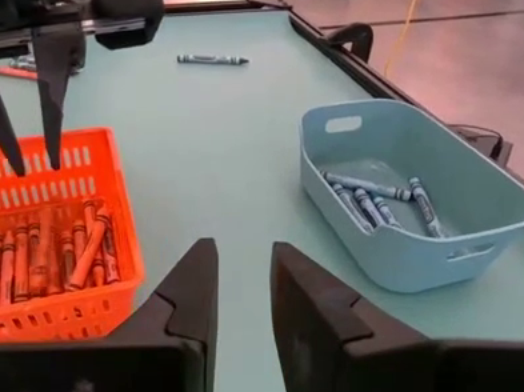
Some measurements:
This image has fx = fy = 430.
Input: I need the width of the teal tray.
a. 15.9cm
b. 55.2cm
c. 29.6cm
Output: a
Input: What distance is the blue-grey crayon at (x=394, y=192) from the camera at?
a. 90.9cm
b. 55.4cm
c. 33.7cm
Output: c
